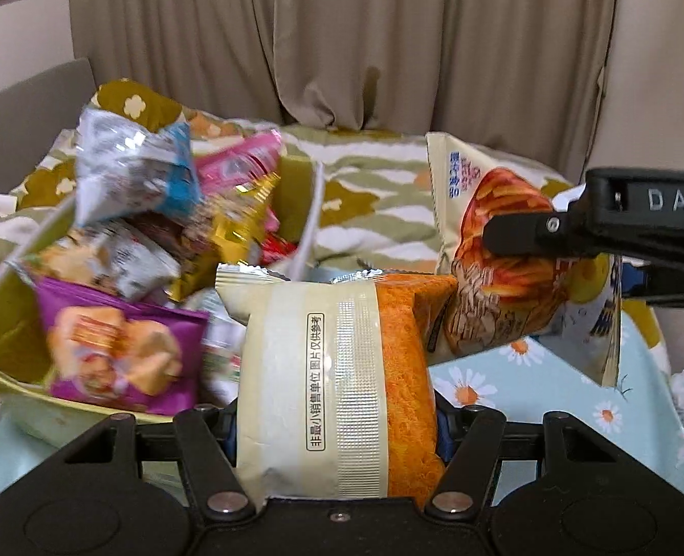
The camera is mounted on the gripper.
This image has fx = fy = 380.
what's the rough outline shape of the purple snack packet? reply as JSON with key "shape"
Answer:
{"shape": "rectangular"}
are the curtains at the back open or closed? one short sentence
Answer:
The curtains are drawn closed.
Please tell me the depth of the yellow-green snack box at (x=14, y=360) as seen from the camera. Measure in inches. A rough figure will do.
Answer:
9
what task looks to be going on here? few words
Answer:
picking up and sorting snack packets
